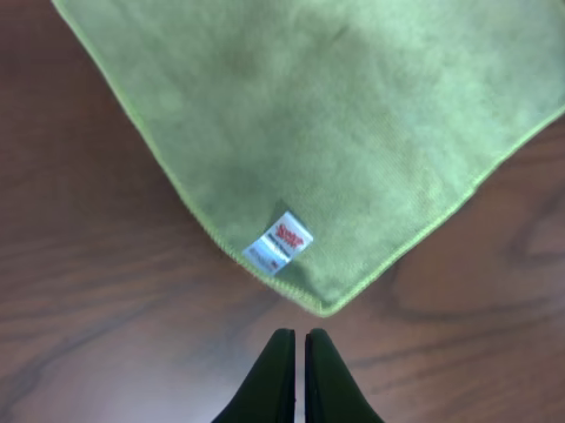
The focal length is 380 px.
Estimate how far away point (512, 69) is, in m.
0.256
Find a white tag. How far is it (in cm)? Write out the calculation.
Pixel: (285, 240)
Edges: (256, 265), (302, 224)
Apparent span = sqrt((302 - 256)^2 + (265 - 224)^2) = 62 px
Physical span ≈ 3.4 cm
Depth = focal length * physical span / apparent span = 380 * 3.4 / 62 = 20.8 cm
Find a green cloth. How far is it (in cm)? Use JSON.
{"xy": [337, 111], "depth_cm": 22.8}
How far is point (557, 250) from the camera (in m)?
0.247
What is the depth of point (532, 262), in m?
0.243
